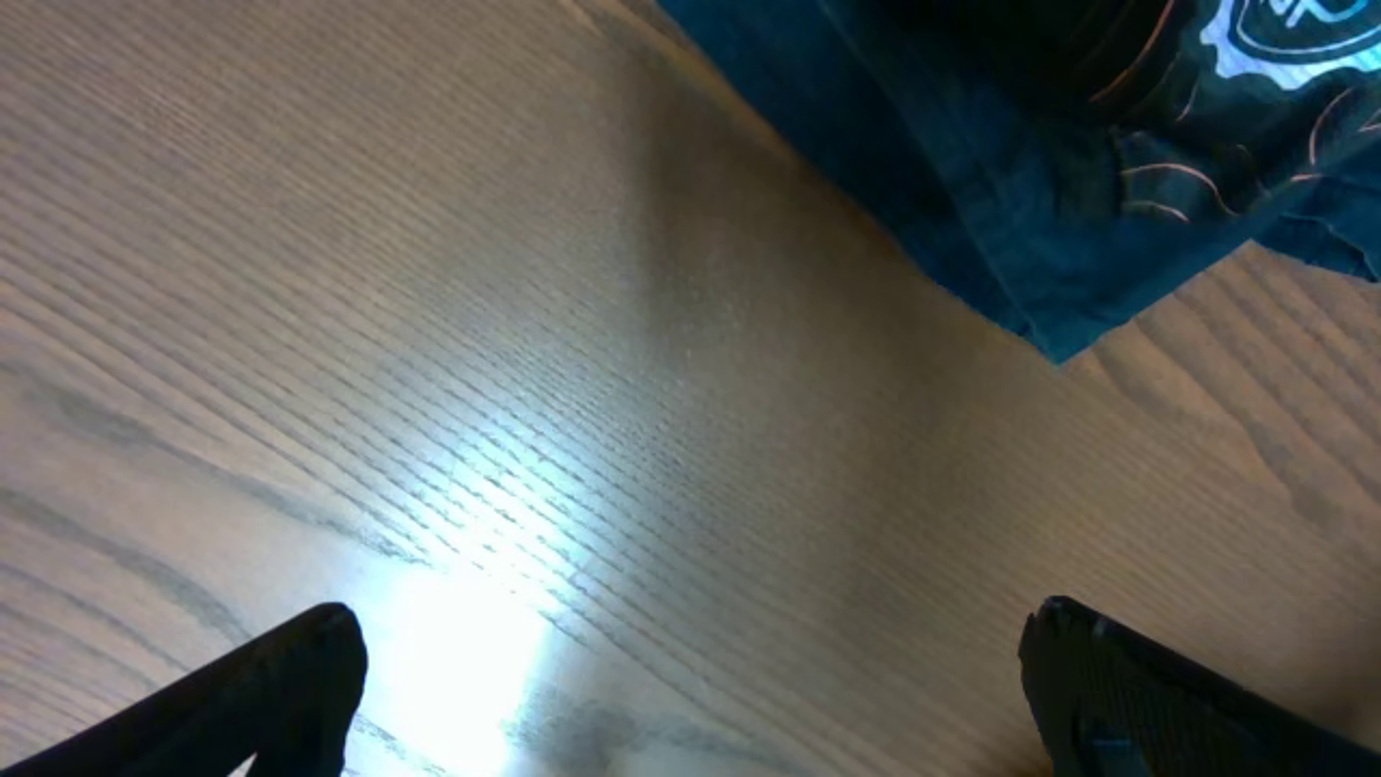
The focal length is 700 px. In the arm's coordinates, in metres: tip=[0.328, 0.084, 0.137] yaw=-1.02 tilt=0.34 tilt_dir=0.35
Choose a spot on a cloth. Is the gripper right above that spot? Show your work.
Cloth: pixel (1075, 141)
Spot straight below the gripper: (663, 433)
Offset right in the image ≈ 0.115 m
Offset up in the image ≈ 0.091 m
Image right, in the arm's axes = (cos(yaw), sin(yaw)) = (cos(-1.02), sin(-1.02)) = (0.523, -0.852)
Image up, in the arm's axes = (-sin(yaw), cos(yaw)) = (0.852, 0.523)
Move = offset right × image right + offset up × image up = 0.115 × (0.523, -0.852) + 0.091 × (0.852, 0.523) = (0.138, -0.050) m
Goal = tip + move = (0.328, 0.084) + (0.138, -0.050) = (0.466, 0.034) m
Length of the move = √(0.138² + (-0.050)²) = 0.147 m
Lined up (within 0.02 m)? 0.147 ≥ 0.02, so no
